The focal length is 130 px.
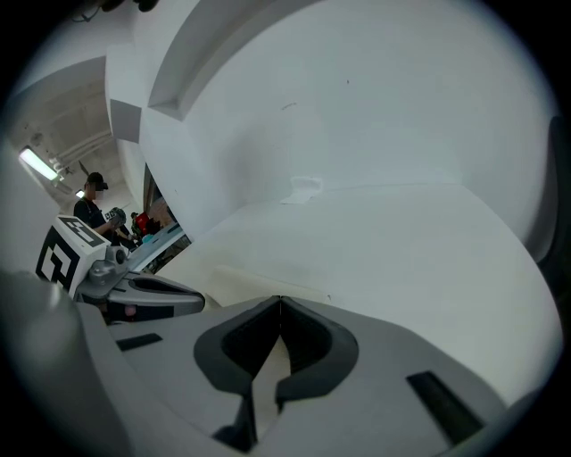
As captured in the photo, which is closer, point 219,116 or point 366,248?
point 366,248

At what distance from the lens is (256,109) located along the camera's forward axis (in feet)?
1.140

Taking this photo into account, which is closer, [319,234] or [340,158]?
[319,234]

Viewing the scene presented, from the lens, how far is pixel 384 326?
0.054 metres

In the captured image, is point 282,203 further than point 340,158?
Yes

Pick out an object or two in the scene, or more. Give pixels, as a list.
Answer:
- case [244, 283]

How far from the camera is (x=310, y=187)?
16.97 inches

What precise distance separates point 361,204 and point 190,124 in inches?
32.85

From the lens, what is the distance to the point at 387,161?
0.276 metres

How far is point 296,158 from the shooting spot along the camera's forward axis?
15.56 inches

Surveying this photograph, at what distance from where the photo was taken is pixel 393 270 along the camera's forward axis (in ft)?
0.430

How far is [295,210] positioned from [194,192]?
589 millimetres

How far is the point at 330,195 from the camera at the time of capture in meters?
0.371

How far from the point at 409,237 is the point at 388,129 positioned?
0.270 metres

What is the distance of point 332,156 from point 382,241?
0.278 meters

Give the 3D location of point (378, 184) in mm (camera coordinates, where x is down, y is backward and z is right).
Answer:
(-122, -321, 259)

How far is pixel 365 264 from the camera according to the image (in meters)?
0.156

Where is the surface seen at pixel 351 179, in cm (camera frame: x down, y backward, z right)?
(-14.0, -35.4, 18.9)
